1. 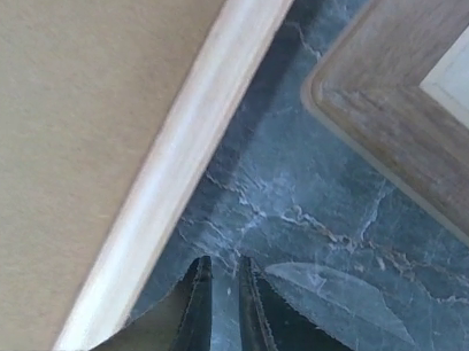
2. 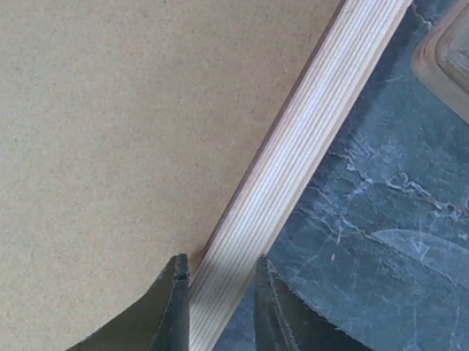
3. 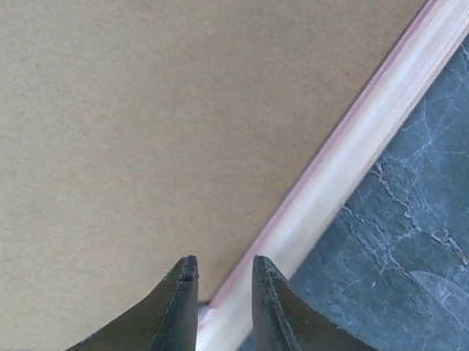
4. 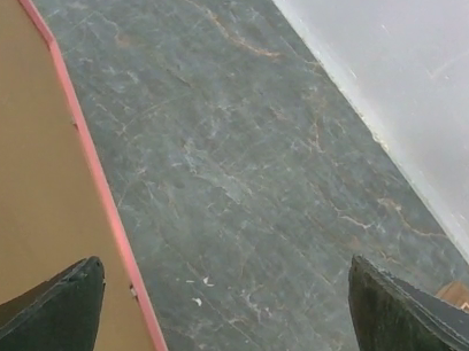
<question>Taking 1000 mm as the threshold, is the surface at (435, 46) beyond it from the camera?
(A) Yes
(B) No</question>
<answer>B</answer>
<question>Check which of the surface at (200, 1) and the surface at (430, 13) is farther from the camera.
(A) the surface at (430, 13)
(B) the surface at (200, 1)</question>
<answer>B</answer>
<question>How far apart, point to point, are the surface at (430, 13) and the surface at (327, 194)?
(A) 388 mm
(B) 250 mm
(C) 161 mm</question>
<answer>B</answer>
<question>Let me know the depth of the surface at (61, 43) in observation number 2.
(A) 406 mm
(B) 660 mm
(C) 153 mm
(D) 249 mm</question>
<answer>C</answer>
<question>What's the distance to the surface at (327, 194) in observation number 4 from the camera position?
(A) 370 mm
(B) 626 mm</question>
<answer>B</answer>
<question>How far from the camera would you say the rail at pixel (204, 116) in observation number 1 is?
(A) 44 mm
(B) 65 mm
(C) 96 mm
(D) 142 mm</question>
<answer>D</answer>
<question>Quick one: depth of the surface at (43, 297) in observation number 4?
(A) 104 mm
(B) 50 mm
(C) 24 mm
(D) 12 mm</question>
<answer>A</answer>
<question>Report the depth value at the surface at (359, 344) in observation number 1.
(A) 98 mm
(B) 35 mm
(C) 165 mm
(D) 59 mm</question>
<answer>C</answer>
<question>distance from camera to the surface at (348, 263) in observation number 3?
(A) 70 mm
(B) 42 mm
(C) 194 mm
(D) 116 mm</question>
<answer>C</answer>
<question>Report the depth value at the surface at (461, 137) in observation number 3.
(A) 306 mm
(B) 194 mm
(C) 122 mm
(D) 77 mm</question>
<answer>B</answer>
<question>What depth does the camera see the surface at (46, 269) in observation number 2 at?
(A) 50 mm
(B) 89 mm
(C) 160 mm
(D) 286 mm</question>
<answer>C</answer>
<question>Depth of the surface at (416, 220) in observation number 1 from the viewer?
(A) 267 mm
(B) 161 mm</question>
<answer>B</answer>
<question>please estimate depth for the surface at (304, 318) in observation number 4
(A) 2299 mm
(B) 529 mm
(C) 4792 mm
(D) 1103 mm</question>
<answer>B</answer>
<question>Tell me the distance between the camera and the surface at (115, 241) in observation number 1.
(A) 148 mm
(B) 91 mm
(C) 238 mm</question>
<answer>A</answer>
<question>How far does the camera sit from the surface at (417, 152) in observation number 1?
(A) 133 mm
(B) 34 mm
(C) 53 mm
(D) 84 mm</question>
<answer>A</answer>
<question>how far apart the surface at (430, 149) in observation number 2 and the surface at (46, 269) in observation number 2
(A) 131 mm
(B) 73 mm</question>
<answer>A</answer>
